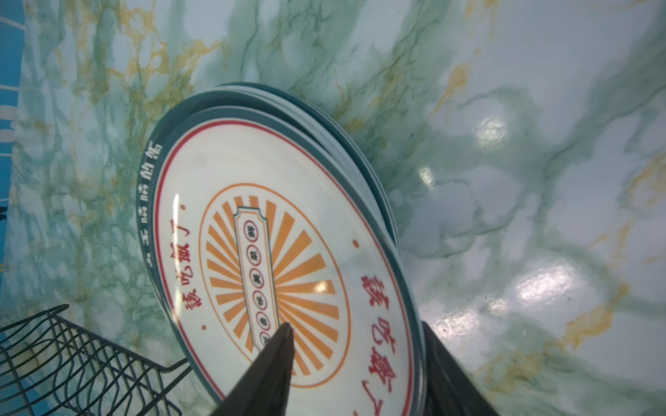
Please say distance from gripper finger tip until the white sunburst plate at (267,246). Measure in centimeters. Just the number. 5.9
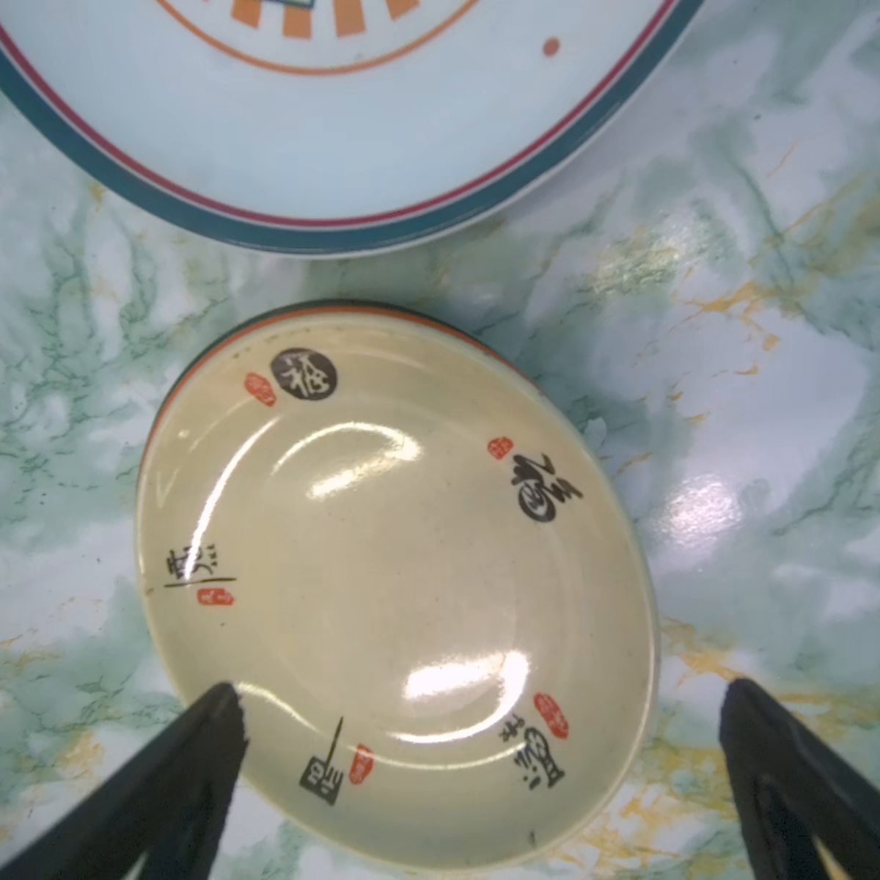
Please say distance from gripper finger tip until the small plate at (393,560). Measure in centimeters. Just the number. 6.1
